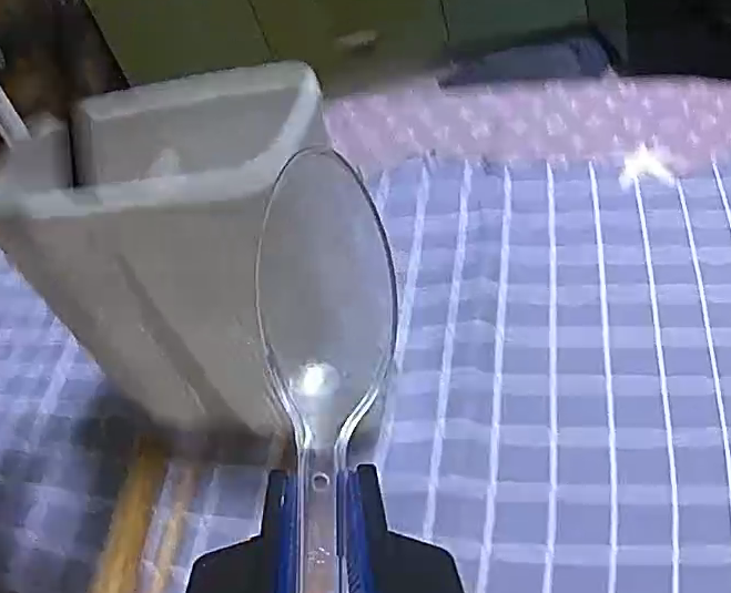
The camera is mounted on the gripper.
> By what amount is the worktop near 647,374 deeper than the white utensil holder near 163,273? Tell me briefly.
5.7 centimetres behind.
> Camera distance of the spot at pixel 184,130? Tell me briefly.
It's roughly 25.4 centimetres from the lens.
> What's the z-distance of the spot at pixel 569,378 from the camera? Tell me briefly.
30.5 centimetres from the camera.
